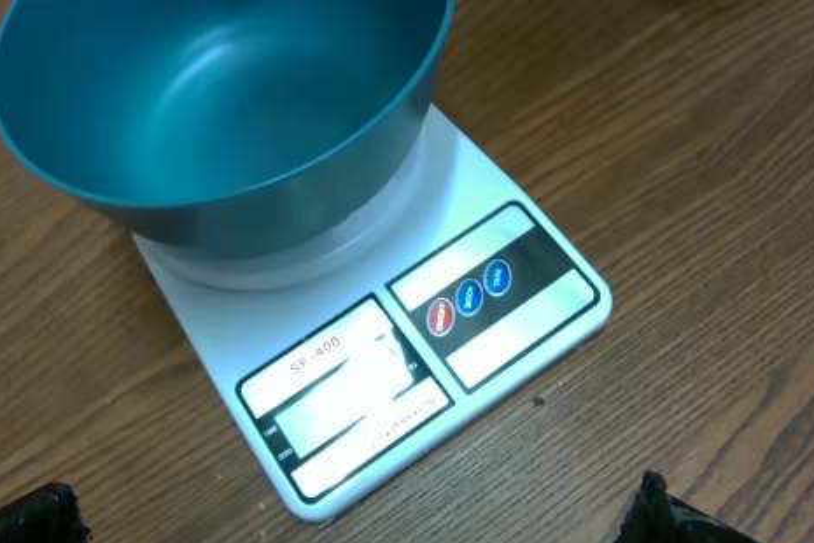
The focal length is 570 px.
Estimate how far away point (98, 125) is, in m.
0.24
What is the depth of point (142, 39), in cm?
25.8
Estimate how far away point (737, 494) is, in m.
0.20
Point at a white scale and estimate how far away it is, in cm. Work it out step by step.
Position in the image: (366, 333)
Edges: (217, 387), (529, 200)
Size in pixels = √((529 − 217)² + (387 − 200)²) = 364 px
True size ≈ 15.1 cm
Depth = focal length × true size / size in pixels = 570 × 15.1 / 364 = 23.6 cm
